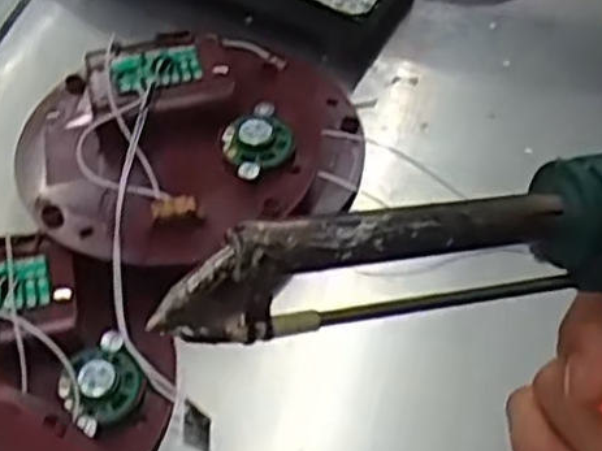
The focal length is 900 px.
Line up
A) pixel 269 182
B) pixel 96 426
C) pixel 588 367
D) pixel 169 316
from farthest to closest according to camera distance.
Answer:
1. pixel 269 182
2. pixel 96 426
3. pixel 588 367
4. pixel 169 316

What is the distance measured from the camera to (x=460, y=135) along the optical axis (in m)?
0.41

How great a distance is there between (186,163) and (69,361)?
3.47 inches

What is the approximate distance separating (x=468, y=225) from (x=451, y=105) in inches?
8.98

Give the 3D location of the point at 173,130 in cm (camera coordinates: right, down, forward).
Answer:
(-5.1, -3.8, 36.0)

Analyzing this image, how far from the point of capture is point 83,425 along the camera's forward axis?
0.31 meters

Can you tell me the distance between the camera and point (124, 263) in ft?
1.09

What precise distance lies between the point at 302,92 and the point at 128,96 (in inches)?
3.06

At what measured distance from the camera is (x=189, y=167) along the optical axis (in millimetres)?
352

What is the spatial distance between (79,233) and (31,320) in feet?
0.13

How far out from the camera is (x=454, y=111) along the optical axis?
425 mm

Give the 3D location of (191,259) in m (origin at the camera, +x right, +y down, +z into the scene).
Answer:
(-0.040, 0.012, 0.333)

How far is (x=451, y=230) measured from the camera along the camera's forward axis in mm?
208

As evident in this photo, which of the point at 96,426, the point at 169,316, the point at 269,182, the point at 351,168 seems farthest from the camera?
the point at 351,168

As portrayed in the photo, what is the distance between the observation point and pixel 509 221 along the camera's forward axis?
0.21 m

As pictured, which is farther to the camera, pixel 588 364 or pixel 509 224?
pixel 588 364

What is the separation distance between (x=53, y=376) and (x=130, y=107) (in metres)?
0.11

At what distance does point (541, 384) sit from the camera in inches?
11.24

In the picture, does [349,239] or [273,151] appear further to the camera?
[273,151]

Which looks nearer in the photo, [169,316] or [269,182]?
[169,316]

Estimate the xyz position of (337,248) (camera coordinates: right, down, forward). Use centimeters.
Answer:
(0.8, 0.5, 20.0)

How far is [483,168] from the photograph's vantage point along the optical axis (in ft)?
1.35

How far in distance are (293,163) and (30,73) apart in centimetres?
14.7
